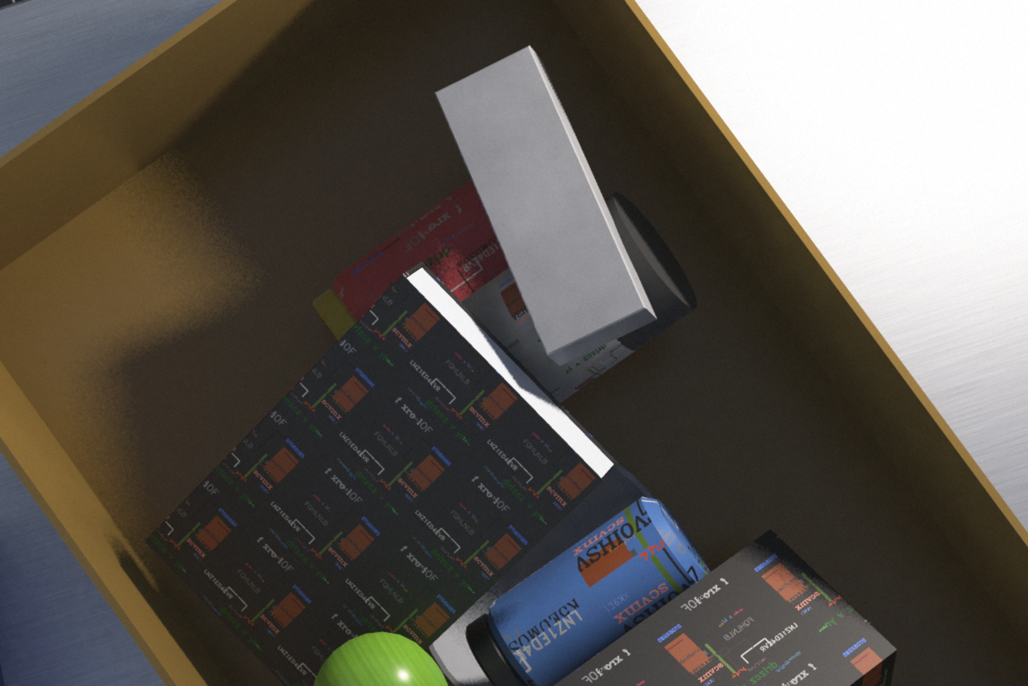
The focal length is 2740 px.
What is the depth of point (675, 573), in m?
1.474
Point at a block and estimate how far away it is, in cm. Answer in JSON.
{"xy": [544, 206], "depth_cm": 142.6}
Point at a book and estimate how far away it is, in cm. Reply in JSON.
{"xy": [381, 487], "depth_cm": 144.3}
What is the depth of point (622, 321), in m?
1.407
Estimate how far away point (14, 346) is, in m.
1.620
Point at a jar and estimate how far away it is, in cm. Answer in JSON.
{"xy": [586, 598], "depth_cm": 147.9}
